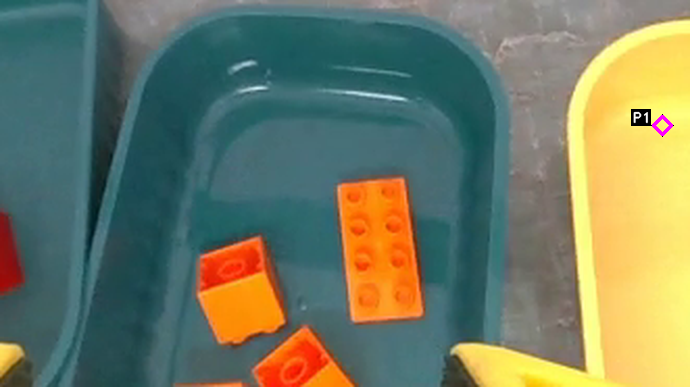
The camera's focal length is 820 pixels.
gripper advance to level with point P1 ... 254mm
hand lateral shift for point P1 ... 195mm right
